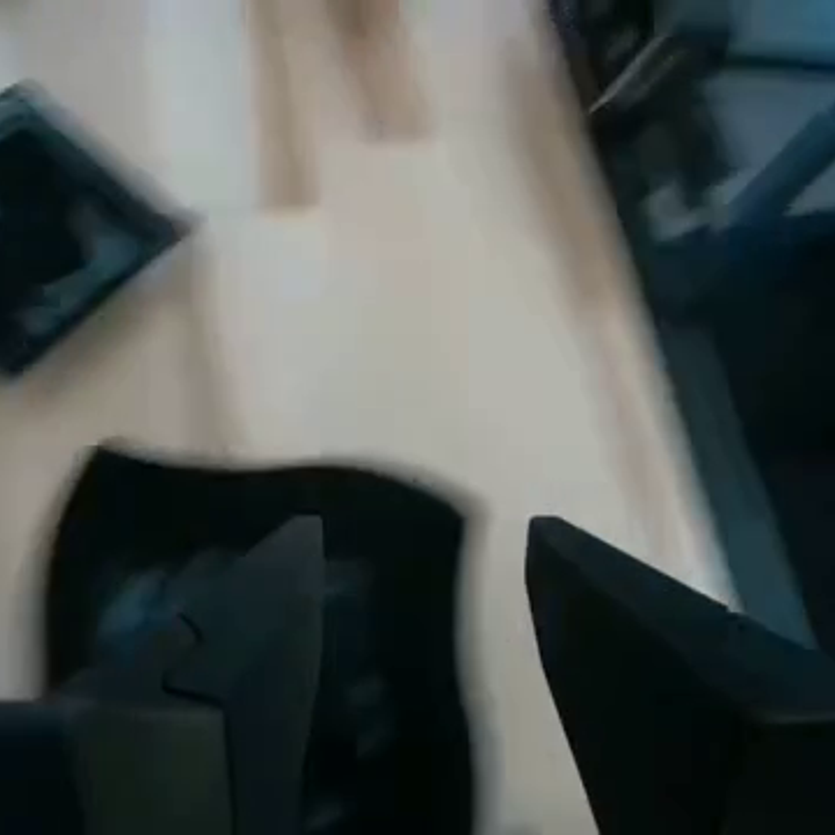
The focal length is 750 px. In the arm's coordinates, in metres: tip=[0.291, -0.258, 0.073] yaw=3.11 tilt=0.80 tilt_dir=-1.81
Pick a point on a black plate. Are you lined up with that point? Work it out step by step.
Black plate: at (393, 553)
Spot straight below the gripper: (349, 626)
Error right in the picture ≈ 0.009 m
Error up in the picture ≈ 0.015 m
Picture right, in the arm's axes = (cos(yaw), sin(yaw)) = (cos(3.11), sin(3.11)) = (-1.000, 0.032)
Picture up, in the arm's axes = (-sin(yaw), cos(yaw)) = (-0.032, -1.000)
Move = error right × picture right + error up × picture up = 0.009 × (-1.000, 0.032) + 0.015 × (-0.032, -1.000) = (-0.009, -0.015) m
Target = tip + move = (0.291, -0.258) + (-0.009, -0.015) = (0.282, -0.273) m
Distance to move = √((-0.009)² + (-0.015)²) = 0.017 m
Lined up (within 0.02 m)? 0.017 < 0.02, so yes
